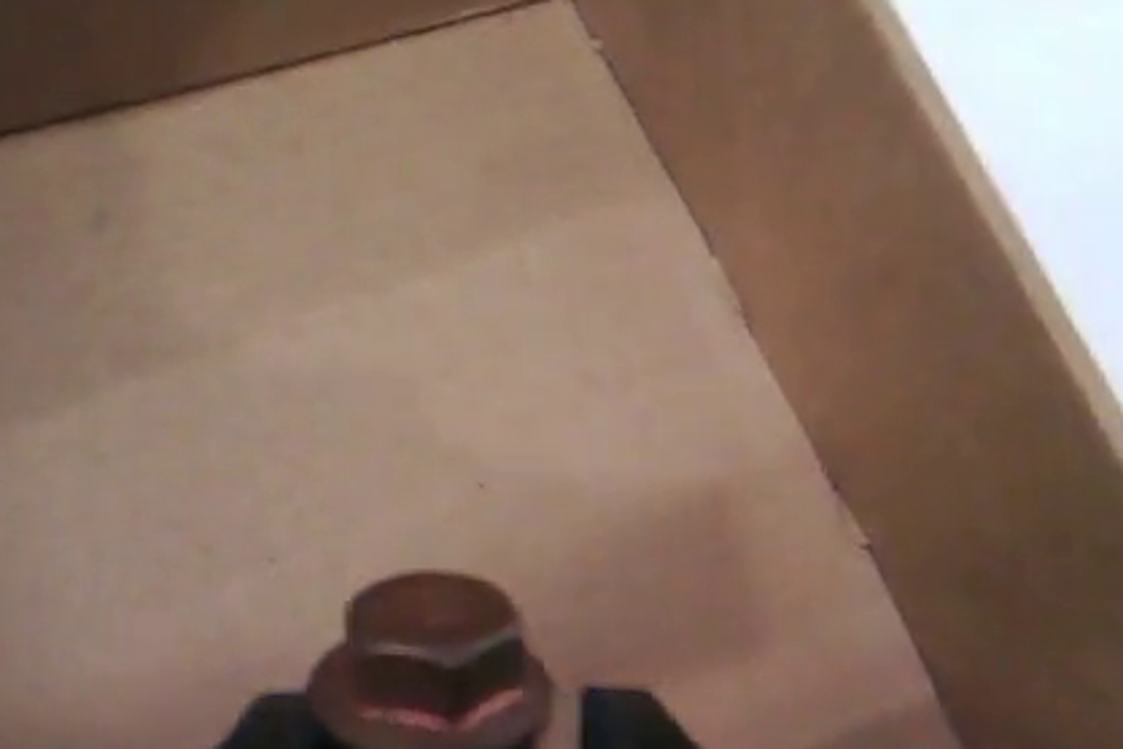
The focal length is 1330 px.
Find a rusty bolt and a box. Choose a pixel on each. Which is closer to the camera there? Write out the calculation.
Rusty bolt: at (432, 637), depth ≈ 10.0 cm
Box: at (103, 265), depth ≈ 19.3 cm
Depths: 10.0 < 19.3
Closer to the camera: rusty bolt
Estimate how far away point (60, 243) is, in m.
0.192
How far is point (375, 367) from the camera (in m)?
0.202
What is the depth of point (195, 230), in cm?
19.9
